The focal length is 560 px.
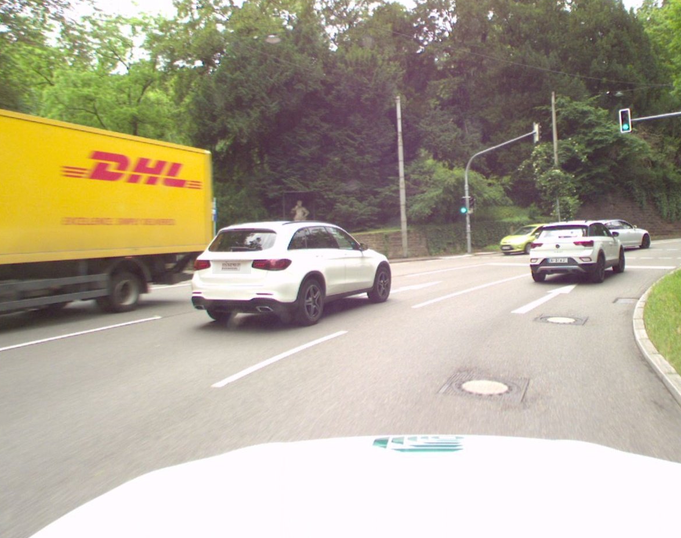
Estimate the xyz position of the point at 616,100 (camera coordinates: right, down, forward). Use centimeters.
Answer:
(1937, -1157, 3635)

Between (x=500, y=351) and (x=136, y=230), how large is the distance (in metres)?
7.42

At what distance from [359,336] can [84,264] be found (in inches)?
238

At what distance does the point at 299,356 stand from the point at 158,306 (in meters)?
5.82

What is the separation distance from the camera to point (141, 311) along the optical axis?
11.1 metres

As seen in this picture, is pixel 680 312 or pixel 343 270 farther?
pixel 343 270

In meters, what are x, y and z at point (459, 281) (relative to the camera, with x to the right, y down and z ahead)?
(3.29, 0.32, 14.94)

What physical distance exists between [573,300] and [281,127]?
29.2 m

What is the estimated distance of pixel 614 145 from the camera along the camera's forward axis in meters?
33.6

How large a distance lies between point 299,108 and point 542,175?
15.7 m

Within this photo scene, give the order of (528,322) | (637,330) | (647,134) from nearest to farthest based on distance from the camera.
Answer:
(637,330) < (528,322) < (647,134)

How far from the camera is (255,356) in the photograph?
7.00m

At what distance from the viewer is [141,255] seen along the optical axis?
11490 mm

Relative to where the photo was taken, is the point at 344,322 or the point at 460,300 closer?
the point at 344,322

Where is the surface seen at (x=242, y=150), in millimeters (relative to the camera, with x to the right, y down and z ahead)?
(-5951, -7514, 36231)

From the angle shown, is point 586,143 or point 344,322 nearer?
point 344,322

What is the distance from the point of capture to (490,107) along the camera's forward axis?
4023 cm

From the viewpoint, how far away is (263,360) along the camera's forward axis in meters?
6.87

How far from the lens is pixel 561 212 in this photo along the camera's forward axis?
3413 centimetres

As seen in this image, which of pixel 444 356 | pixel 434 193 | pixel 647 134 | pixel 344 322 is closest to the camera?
pixel 444 356

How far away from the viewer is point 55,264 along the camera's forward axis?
34.7 ft

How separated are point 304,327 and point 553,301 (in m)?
5.14

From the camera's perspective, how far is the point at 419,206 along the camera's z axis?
31450mm
